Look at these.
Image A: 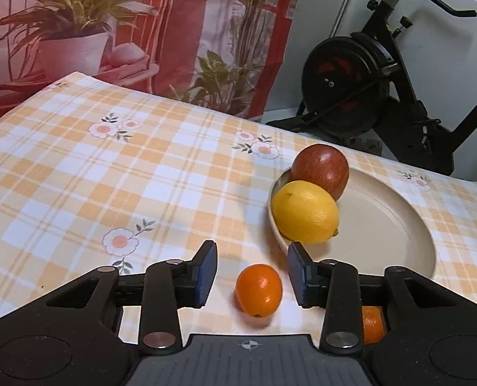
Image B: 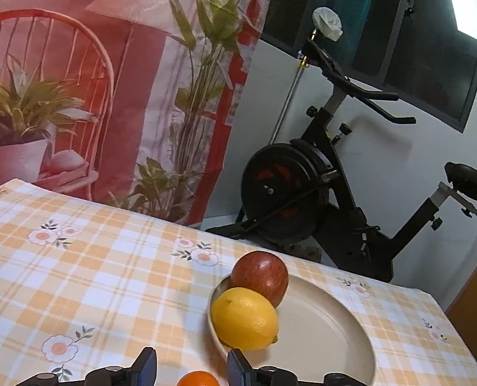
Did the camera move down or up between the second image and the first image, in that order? Down
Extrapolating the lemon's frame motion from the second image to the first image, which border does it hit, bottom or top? Top
